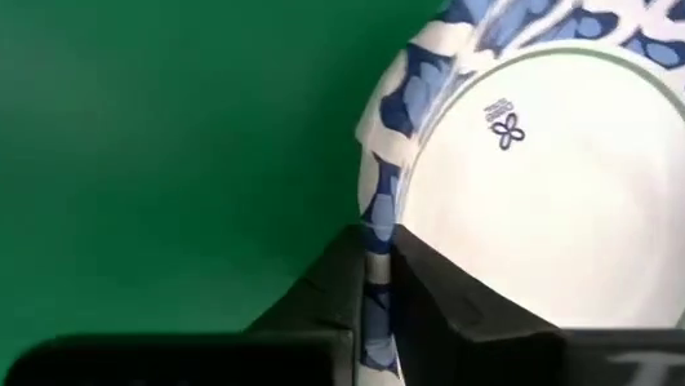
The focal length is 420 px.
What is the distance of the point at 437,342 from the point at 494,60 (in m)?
0.087

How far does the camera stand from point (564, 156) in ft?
0.444

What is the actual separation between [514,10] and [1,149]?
14.7cm

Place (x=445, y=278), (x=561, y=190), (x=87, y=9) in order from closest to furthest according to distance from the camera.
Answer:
(x=445, y=278) → (x=87, y=9) → (x=561, y=190)

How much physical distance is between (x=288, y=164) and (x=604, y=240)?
4.32 inches

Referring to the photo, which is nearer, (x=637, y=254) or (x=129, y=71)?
(x=129, y=71)

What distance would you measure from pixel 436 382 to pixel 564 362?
0.120ft

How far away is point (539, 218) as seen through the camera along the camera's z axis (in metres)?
0.138

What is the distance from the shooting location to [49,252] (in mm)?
124

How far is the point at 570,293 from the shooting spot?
5.69 inches

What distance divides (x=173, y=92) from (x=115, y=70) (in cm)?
1.7

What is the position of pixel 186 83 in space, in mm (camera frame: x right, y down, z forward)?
(-47, -33, 126)

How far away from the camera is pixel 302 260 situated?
0.454 feet

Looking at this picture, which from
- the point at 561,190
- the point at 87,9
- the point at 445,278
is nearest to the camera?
the point at 445,278

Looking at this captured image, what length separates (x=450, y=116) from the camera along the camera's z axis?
126 mm

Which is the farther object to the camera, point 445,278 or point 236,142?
point 236,142

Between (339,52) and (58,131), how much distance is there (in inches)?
3.39

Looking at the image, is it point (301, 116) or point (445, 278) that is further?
point (301, 116)

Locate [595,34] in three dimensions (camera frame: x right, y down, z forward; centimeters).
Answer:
(7.7, -4.8, 12.6)

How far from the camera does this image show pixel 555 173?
13.6 centimetres

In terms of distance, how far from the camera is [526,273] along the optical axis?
0.140 m

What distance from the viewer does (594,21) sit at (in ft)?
0.405

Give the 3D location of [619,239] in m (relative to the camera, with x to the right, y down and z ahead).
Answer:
(0.095, 0.016, 0.145)
